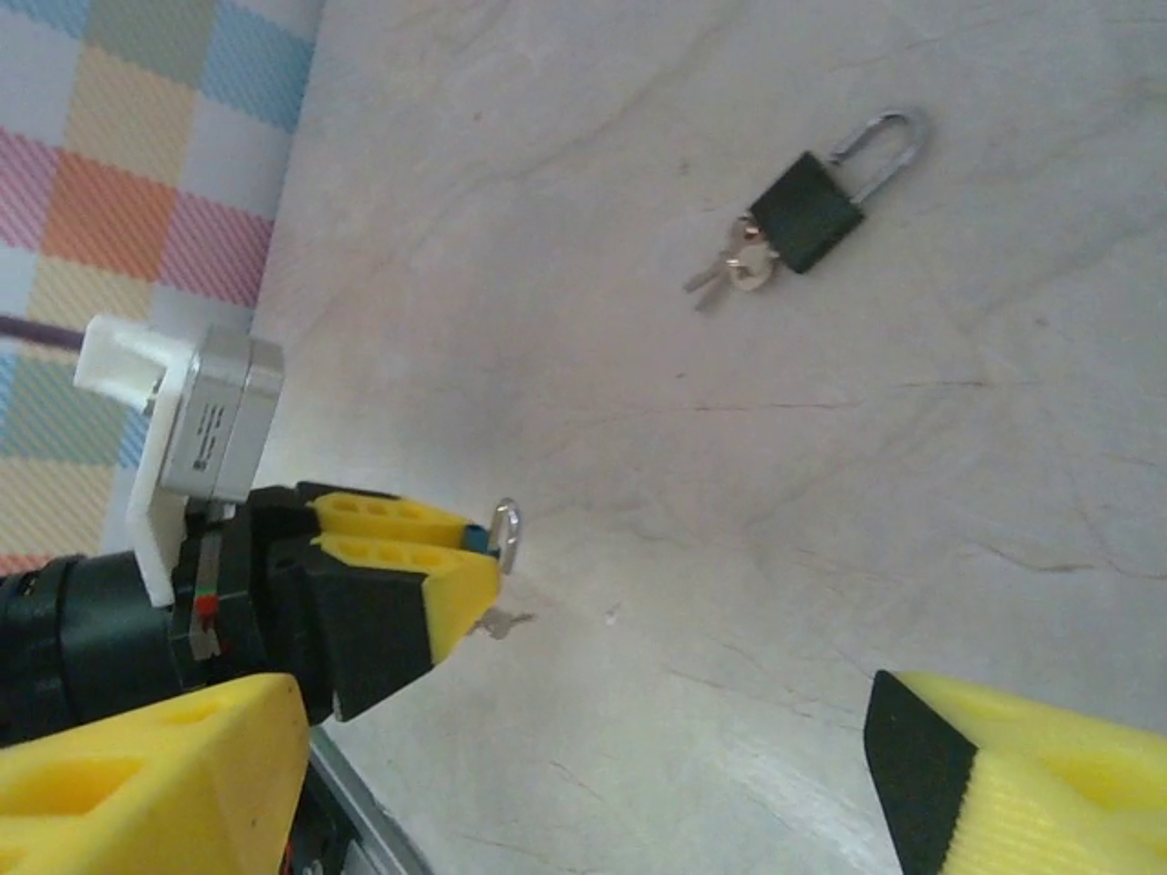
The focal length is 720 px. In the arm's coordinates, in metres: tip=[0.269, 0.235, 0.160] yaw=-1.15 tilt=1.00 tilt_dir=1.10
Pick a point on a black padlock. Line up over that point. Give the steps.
Black padlock: pixel (806, 208)
Where the gripper would land: (968, 661)
Error right in the image ≈ -0.026 m
Error up in the image ≈ 0.145 m
Image right, in the arm's axes = (cos(yaw), sin(yaw)) = (cos(-1.15), sin(-1.15)) = (0.408, -0.913)
Image up, in the arm's axes = (-sin(yaw), cos(yaw)) = (0.913, 0.408)
Move = error right * image right + error up * image up = -0.026 * (0.408, -0.913) + 0.145 * (0.913, 0.408) = (0.122, 0.083) m
Goal = tip + move = (0.269, 0.235) + (0.122, 0.083) = (0.391, 0.318) m
Distance to move = sqrt(0.122^2 + 0.083^2) = 0.148 m
Lined up already (within 0.02 m)? 0.148 >= 0.02, so no
